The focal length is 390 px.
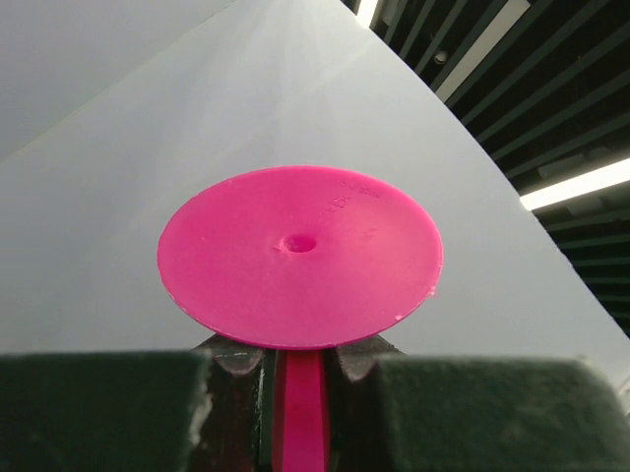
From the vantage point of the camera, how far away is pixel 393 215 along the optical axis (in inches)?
4.29

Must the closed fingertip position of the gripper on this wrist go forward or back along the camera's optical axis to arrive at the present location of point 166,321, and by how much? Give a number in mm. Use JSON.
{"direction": "forward", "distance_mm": 494}

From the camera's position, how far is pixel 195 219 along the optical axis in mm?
106

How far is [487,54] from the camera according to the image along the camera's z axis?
227.7 cm

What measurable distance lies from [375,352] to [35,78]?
0.727m

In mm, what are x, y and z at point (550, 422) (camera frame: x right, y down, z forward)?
(19, 14, 30)

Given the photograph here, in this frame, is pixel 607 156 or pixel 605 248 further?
pixel 605 248

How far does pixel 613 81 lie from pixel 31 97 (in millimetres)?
2326

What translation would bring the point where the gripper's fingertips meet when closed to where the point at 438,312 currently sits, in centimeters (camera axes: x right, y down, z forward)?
(22.3, 10.6, 50.3)

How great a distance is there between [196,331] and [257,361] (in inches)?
24.04

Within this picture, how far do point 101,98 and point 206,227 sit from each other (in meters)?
0.739

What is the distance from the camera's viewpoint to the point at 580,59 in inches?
74.06

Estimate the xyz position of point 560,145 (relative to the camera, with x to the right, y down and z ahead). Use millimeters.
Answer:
(1515, -562, 2286)

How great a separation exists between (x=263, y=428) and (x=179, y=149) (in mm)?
675

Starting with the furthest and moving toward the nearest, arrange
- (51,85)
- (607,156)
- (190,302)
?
(607,156)
(51,85)
(190,302)

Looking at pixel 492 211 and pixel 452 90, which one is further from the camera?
pixel 452 90

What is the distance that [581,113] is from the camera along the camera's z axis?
2.062m

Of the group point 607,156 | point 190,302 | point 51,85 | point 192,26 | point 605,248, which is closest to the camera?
point 190,302

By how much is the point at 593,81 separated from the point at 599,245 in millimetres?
1087

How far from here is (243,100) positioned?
69.5 centimetres

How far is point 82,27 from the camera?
0.575 m

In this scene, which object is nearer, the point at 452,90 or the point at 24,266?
the point at 24,266

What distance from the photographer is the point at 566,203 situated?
245.2 cm

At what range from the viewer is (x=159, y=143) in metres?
0.684

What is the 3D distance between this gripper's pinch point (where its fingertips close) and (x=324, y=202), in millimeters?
46

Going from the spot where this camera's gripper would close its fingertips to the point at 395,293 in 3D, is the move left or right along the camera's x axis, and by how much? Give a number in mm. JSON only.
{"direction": "right", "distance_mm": 22}

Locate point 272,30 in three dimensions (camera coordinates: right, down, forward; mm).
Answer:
(-68, -395, 727)
